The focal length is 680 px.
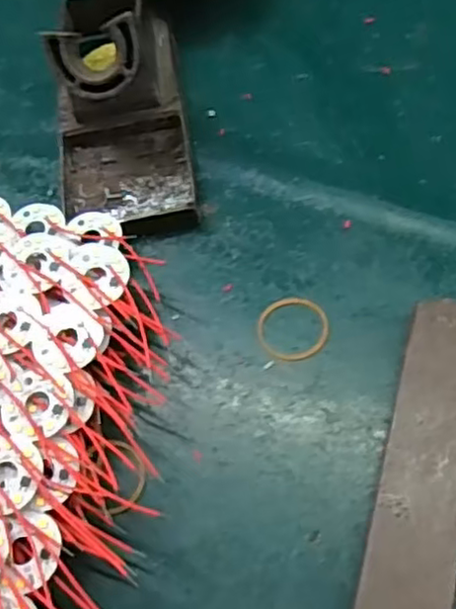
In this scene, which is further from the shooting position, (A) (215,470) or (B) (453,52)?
(B) (453,52)

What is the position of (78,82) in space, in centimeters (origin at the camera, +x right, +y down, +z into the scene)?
(-7.3, -10.8, 33.6)

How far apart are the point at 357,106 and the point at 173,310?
0.504 feet

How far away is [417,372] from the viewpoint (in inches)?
11.40

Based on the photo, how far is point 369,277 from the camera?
0.325m

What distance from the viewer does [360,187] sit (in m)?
0.349

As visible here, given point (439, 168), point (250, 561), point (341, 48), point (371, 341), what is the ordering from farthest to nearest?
point (341, 48), point (439, 168), point (371, 341), point (250, 561)

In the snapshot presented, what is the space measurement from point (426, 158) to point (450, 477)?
16.8cm

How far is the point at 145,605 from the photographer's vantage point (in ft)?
0.906

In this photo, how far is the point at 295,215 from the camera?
0.348 metres

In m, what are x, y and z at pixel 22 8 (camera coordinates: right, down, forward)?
(-0.131, -0.188, 0.440)

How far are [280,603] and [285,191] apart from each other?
0.199m

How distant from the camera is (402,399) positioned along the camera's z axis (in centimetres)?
28.6

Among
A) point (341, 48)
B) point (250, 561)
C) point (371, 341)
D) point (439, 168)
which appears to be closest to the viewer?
point (250, 561)

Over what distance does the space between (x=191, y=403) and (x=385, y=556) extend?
106 mm

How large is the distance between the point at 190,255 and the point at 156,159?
64 millimetres

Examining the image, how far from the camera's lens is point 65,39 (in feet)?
1.078

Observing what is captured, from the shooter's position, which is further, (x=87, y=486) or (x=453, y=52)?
(x=453, y=52)

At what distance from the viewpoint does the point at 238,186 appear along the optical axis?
1.182ft

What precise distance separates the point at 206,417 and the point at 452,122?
0.204 metres

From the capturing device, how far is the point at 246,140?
371mm

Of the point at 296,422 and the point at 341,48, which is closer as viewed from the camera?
the point at 296,422

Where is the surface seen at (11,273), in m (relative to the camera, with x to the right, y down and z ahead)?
(-0.100, -0.014, 0.318)
